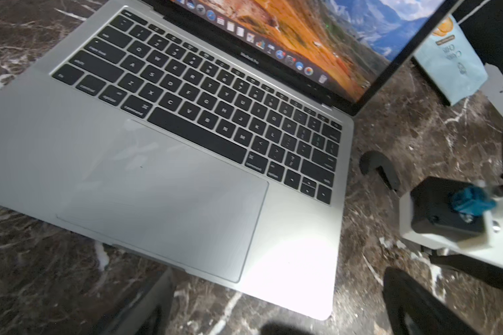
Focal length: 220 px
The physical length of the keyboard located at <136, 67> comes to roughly 27.2 cm.
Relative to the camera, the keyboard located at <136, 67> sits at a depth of 21.7 cm.
